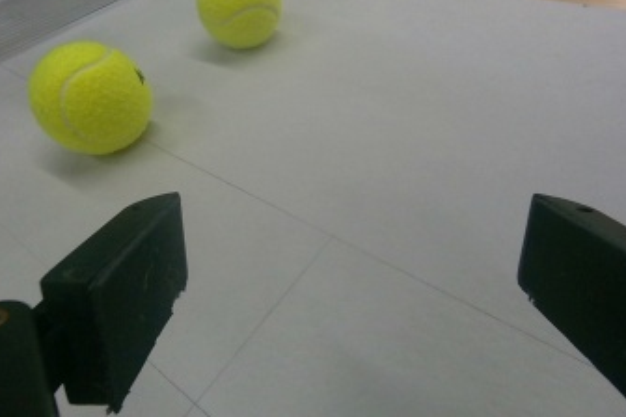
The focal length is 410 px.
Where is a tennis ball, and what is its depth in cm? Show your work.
Pixel: (92, 97)
Endpoints: (40, 122), (140, 72)
Apparent size = √((140 − 40)² + (122 − 72)²) = 112 px
Physical size ≈ 6.1 cm
Depth = focal length × physical size ÷ apparent size = 410 × 6.1 ÷ 112 = 22.3 cm
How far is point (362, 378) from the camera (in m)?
0.154
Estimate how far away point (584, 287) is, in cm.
7.6
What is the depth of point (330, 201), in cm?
21.5
